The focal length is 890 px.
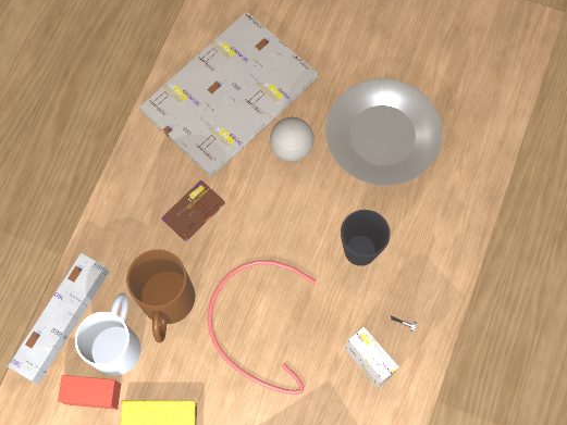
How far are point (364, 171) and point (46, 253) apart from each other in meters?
1.009

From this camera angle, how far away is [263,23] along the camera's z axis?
56.35 inches

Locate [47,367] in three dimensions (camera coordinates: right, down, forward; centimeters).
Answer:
(-33.7, 22.2, 125.5)

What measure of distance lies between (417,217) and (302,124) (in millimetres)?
221

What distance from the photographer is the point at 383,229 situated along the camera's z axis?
4.098 ft

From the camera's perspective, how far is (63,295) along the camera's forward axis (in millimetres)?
1257

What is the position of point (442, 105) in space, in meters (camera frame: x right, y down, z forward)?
(0.246, -0.166, 1.383)

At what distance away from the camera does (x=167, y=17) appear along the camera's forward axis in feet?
7.406

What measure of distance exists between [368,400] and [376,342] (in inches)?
4.20

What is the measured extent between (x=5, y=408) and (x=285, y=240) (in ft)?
1.531

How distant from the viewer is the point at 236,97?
4.520 feet

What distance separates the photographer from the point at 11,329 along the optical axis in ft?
6.601

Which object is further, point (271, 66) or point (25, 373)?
point (271, 66)

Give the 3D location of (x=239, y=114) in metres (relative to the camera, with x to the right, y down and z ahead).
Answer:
(-0.067, -0.152, 1.369)

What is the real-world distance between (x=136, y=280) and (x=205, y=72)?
0.362 metres

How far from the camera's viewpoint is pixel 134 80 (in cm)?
220.3

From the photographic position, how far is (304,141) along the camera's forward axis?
1.305 m

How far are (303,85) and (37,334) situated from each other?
1.797 ft

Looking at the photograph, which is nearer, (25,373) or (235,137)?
(25,373)

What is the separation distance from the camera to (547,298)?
2026 mm
